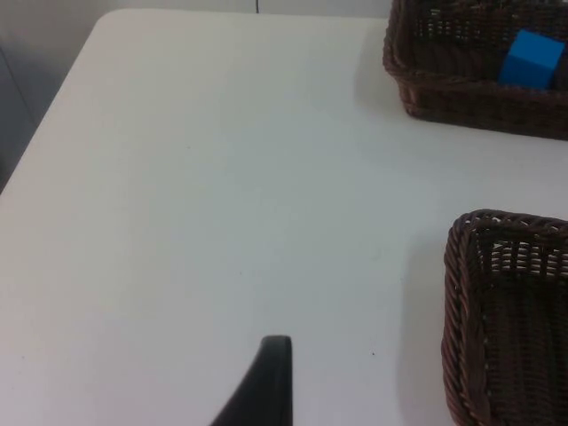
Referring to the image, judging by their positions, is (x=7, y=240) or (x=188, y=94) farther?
(x=188, y=94)

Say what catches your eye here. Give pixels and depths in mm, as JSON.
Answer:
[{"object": "bare white table", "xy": [195, 177], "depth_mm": 549}, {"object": "blue cube", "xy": [532, 59], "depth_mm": 564}]

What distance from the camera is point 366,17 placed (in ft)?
2.447

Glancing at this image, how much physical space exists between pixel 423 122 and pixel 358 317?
26.3cm

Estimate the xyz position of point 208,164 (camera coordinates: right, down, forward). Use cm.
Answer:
(-8.1, -6.0, 56.0)

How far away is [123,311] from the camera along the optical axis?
448mm

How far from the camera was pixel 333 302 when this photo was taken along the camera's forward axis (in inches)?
17.87

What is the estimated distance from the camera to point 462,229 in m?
0.426

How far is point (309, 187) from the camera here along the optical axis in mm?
540

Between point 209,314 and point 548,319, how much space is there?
0.887 ft

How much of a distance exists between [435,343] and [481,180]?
0.196 m

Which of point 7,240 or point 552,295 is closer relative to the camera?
point 552,295

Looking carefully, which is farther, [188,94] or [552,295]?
[188,94]

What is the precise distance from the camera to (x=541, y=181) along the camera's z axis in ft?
1.792

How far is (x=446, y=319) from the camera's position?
1.240 ft

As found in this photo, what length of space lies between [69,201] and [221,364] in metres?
0.231

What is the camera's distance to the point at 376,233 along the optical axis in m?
0.502

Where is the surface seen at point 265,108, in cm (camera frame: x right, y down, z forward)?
(-2.4, -13.0, 62.0)
